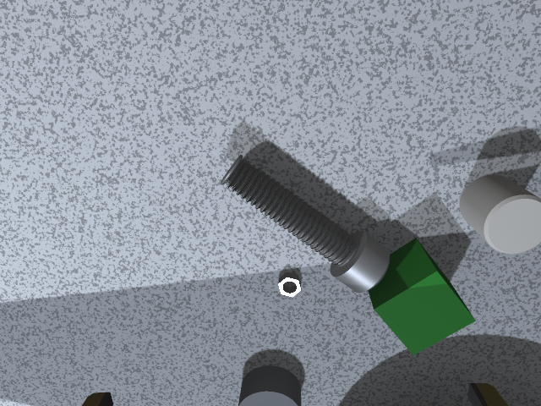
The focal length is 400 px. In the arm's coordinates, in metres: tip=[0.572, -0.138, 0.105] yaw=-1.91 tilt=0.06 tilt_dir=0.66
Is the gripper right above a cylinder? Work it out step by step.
Cylinder: pixel (502, 213)
Where the gripper would land: (291, 224)
Error right in the picture ~ 0.102 m
Error up in the picture ~ 0.011 m
Picture right, in the arm's axes = (cos(yaw), sin(yaw)) = (cos(-1.91), sin(-1.91)) = (-0.333, -0.943)
Picture up, in the arm's axes = (-sin(yaw), cos(yaw)) = (0.943, -0.333)
Move = error right * picture right + error up * picture up = 0.102 * (-0.333, -0.943) + 0.011 * (0.943, -0.333) = (-0.024, -0.100) m
Target = tip + move = (0.572, -0.138) + (-0.024, -0.100) = (0.548, -0.238) m
Length of the move = sqrt((-0.024)**2 + (-0.100)**2) = 0.103 m
Lined up (within 0.02 m)? 0.103 >= 0.02, so no
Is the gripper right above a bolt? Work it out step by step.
Bolt: pixel (313, 227)
Where the gripper would land: (291, 224)
Error right in the picture ~ 0.012 m
Error up in the picture ~ -0.001 m
Picture right, in the arm's axes = (cos(yaw), sin(yaw)) = (cos(-1.91), sin(-1.91)) = (-0.333, -0.943)
Picture up, in the arm's axes = (-sin(yaw), cos(yaw)) = (0.943, -0.333)
Move = error right * picture right + error up * picture up = 0.012 * (-0.333, -0.943) + (-0.001) * (0.943, -0.333) = (-0.005, -0.011) m
Target = tip + move = (0.572, -0.138) + (-0.005, -0.011) = (0.567, -0.149) m
Length of the move = sqrt((-0.005)**2 + (-0.011)**2) = 0.012 m
Lined up (within 0.02 m)? 0.012 < 0.02, so yes
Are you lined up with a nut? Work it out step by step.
Nut: pixel (286, 289)
Where the gripper would land: (291, 224)
Error right in the picture ~ -0.004 m
Error up in the picture ~ -0.052 m
Picture right, in the arm's axes = (cos(yaw), sin(yaw)) = (cos(-1.91), sin(-1.91)) = (-0.333, -0.943)
Picture up, in the arm's axes = (-sin(yaw), cos(yaw)) = (0.943, -0.333)
Move = error right * picture right + error up * picture up = -0.004 * (-0.333, -0.943) + (-0.052) * (0.943, -0.333) = (-0.048, 0.021) m
Target = tip + move = (0.572, -0.138) + (-0.048, 0.021) = (0.524, -0.117) m
Length of the move = sqrt((-0.048)**2 + 0.021**2) = 0.052 m
Lined up (within 0.02 m)? 0.052 >= 0.02, so no
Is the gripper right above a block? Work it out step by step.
Block: pixel (418, 299)
Where the gripper would land: (291, 224)
Error right in the picture ~ 0.066 m
Error up in the picture ~ -0.036 m
Picture right, in the arm's axes = (cos(yaw), sin(yaw)) = (cos(-1.91), sin(-1.91)) = (-0.333, -0.943)
Picture up, in the arm's axes = (-sin(yaw), cos(yaw)) = (0.943, -0.333)
Move = error right * picture right + error up * picture up = 0.066 * (-0.333, -0.943) + (-0.036) * (0.943, -0.333) = (-0.056, -0.050) m
Target = tip + move = (0.572, -0.138) + (-0.056, -0.050) = (0.516, -0.188) m
Length of the move = sqrt((-0.056)**2 + (-0.050)**2) = 0.075 m
Lined up (within 0.02 m)? 0.075 >= 0.02, so no
